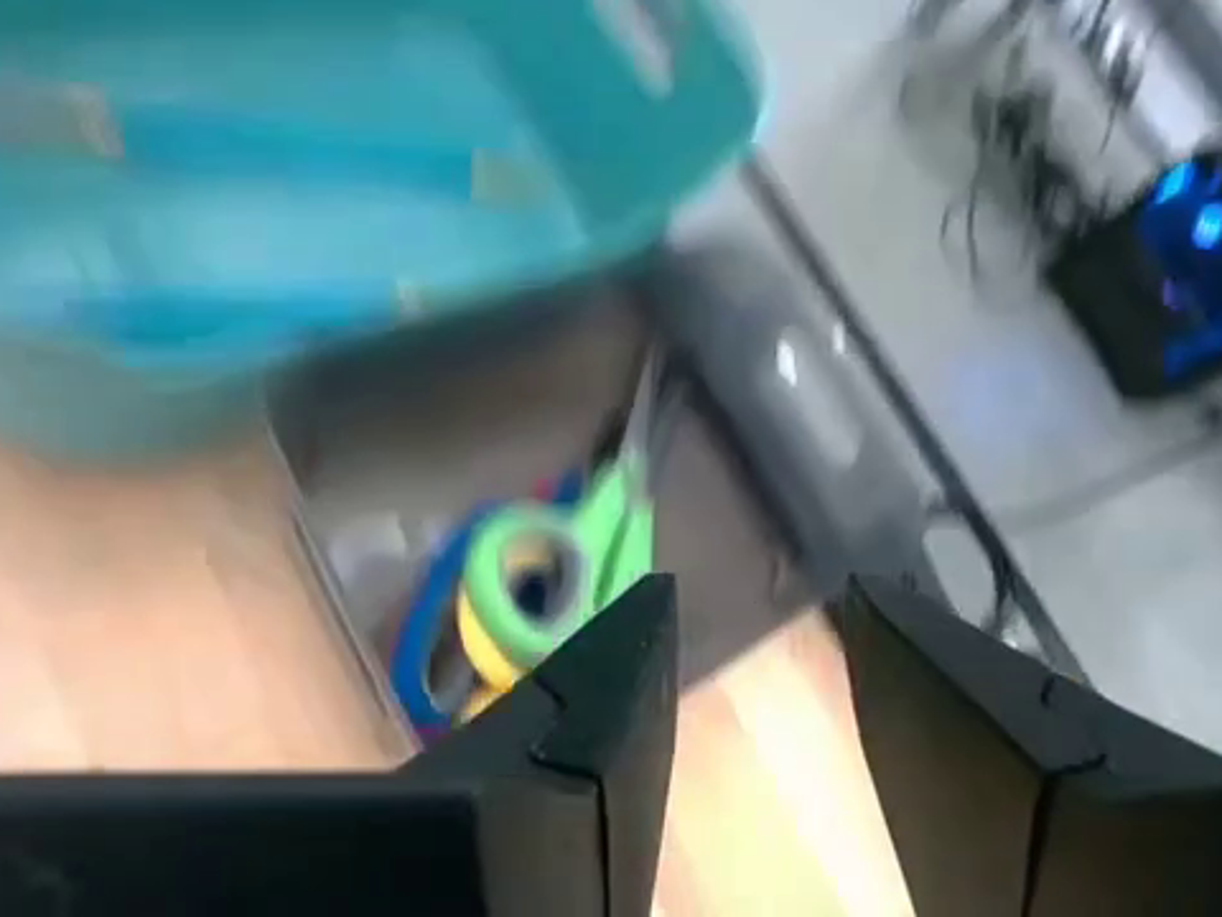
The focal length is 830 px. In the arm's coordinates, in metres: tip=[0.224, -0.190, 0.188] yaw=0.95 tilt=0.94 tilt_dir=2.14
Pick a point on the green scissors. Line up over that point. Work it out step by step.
Green scissors: pixel (576, 548)
Going straight down, the gripper lands at: (438, 774)
Gap right in the picture ≈ 0.021 m
Gap up in the picture ≈ 0.059 m
Picture right, in the arm's axes = (cos(yaw), sin(yaw)) = (cos(0.95), sin(0.95)) = (0.582, 0.813)
Picture up, in the arm's axes = (-sin(yaw), cos(yaw)) = (-0.813, 0.582)
Move = gap right · picture right + gap up · picture up = 0.021 · (0.582, 0.813) + 0.059 · (-0.813, 0.582) = (-0.036, 0.051) m
Goal = tip + move = (0.224, -0.190) + (-0.036, 0.051) = (0.188, -0.139) m
Distance to move = √((-0.036)² + 0.051²) = 0.062 m
Lined up before moving (within 0.02 m)? 0.062 ≥ 0.02, so no
